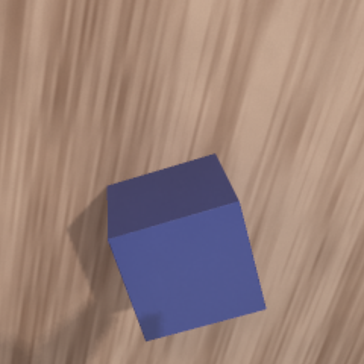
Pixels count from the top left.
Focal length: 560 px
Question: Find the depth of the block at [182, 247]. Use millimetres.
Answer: about 239 millimetres

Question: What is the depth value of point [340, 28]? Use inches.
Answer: about 10.6 inches

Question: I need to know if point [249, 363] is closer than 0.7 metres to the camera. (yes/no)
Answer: yes

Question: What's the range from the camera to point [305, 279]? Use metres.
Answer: about 0.323 metres

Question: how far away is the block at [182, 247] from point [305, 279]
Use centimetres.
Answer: about 11.1 centimetres

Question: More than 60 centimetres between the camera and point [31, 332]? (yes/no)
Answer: no

